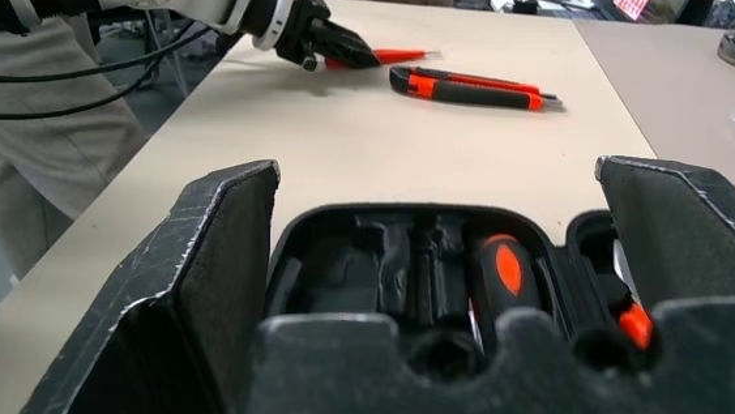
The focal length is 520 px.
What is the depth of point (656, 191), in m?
0.08
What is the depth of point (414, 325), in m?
0.23
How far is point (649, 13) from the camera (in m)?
1.12
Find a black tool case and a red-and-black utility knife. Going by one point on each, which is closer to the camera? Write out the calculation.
Black tool case: pixel (363, 320), depth ~ 4.9 cm
Red-and-black utility knife: pixel (418, 82), depth ~ 45.3 cm
Depths: 4.9 < 45.3
Closer: black tool case
